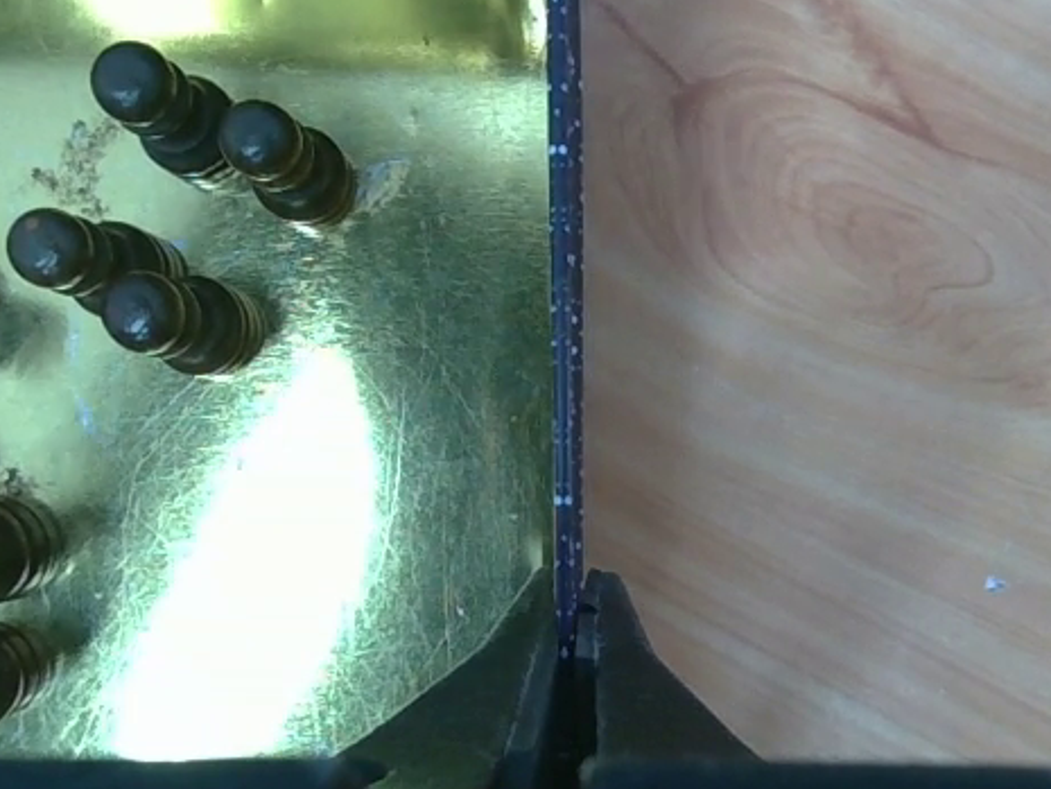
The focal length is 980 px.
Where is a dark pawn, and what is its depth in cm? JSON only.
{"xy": [283, 154], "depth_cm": 15.5}
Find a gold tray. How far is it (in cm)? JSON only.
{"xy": [303, 503], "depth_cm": 17.4}
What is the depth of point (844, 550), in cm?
17.3
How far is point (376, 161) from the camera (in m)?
0.171
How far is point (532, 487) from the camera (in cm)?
17.3
